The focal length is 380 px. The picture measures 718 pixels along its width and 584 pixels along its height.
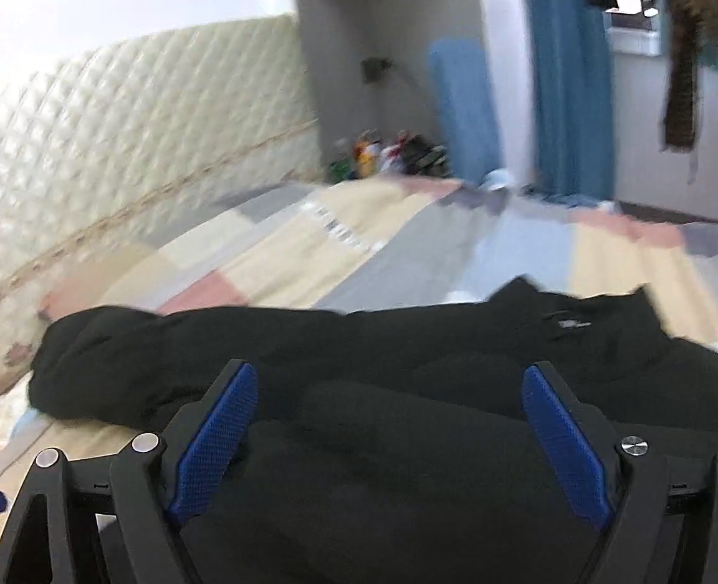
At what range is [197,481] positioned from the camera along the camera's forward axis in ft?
0.232

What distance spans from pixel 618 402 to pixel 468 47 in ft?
3.186

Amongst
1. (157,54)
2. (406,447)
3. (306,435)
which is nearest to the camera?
(406,447)

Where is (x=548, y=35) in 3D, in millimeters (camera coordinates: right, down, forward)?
(873, -1179, 1325)

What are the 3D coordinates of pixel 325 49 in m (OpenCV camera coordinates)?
(-0.113, -0.735, 1.001)

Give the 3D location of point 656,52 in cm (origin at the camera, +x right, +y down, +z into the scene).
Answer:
(137.1, -108.5, 110.0)

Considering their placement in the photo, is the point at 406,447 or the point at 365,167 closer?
the point at 406,447

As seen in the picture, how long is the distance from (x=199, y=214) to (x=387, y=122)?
0.875 metres

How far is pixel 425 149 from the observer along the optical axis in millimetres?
1112

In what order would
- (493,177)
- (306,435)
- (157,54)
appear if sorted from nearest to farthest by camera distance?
1. (306,435)
2. (157,54)
3. (493,177)

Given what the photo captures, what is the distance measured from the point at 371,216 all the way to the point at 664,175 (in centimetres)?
175.1

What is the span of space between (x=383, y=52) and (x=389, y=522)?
137.4 centimetres

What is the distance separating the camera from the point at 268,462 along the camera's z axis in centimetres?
25.6

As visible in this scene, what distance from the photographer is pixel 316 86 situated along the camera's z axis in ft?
3.307

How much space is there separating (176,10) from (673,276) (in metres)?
1.181

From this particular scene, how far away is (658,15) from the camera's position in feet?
2.441

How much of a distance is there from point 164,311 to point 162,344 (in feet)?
0.467

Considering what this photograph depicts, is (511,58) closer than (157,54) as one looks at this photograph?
No

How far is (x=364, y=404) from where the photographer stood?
0.292m

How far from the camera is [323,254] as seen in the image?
24.18 inches

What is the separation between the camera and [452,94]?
80.1cm

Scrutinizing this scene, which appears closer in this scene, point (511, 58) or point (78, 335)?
point (78, 335)

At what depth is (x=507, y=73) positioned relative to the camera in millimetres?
1136
